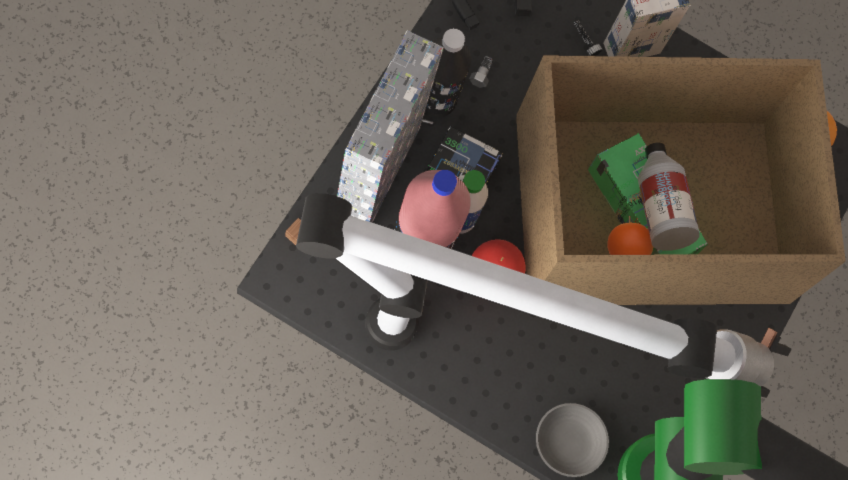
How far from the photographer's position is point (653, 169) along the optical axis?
2.15 metres

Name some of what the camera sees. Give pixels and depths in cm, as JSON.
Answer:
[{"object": "bowl", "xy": [572, 440], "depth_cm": 214.3}, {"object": "box", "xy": [644, 27], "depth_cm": 222.1}]

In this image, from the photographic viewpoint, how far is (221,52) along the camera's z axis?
3041 millimetres

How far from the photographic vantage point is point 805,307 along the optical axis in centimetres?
301.8

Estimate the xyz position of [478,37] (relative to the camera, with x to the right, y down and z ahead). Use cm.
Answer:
(8.4, -31.4, 232.3)

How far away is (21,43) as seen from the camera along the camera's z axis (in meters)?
3.00

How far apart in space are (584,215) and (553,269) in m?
0.25

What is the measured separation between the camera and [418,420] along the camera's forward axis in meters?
2.86

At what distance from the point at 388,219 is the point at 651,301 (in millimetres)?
406

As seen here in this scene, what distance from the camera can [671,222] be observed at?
210.0 cm

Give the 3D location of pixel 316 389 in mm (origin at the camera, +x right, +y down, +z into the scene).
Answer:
(-205, 285, 2854)

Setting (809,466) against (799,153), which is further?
(799,153)

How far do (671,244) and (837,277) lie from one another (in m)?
1.03

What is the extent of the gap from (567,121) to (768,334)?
0.48 meters

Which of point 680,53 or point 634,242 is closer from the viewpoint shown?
point 634,242

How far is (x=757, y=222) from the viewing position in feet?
7.48

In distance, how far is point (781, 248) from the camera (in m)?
2.25

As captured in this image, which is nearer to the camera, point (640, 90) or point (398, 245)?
point (398, 245)
